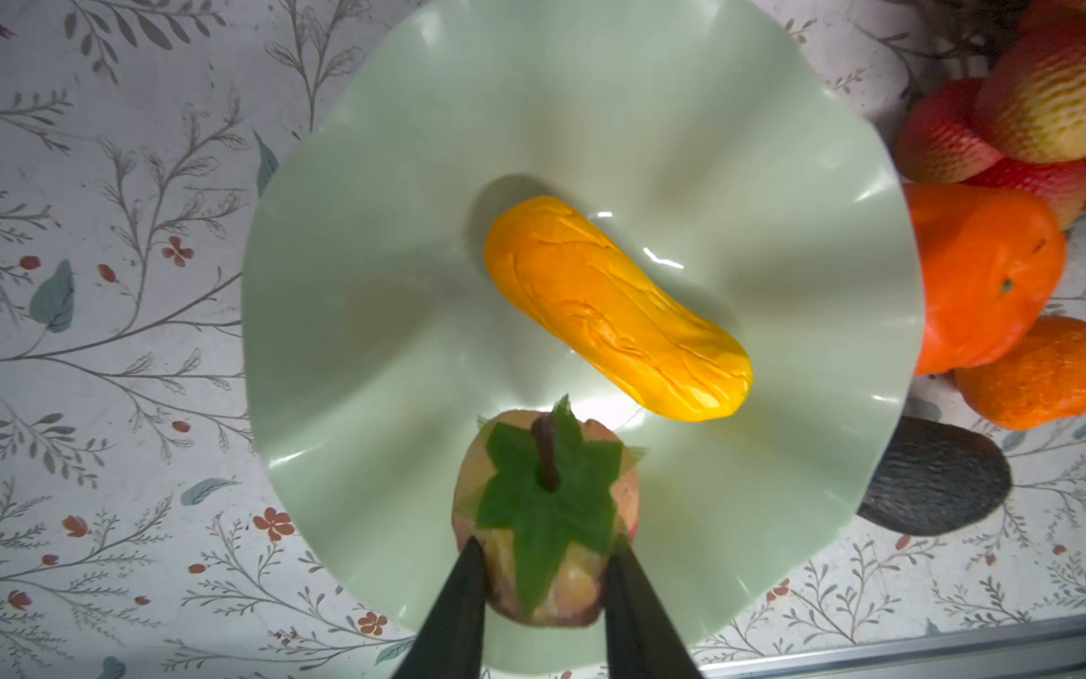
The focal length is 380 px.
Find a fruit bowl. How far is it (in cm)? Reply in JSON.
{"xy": [352, 295], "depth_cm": 13.6}
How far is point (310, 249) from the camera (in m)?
0.119
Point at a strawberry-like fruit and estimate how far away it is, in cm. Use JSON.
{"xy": [546, 499], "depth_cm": 8.6}
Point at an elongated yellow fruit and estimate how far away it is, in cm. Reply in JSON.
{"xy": [617, 312], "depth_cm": 14.1}
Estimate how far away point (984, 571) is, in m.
0.236
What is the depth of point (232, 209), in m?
0.167
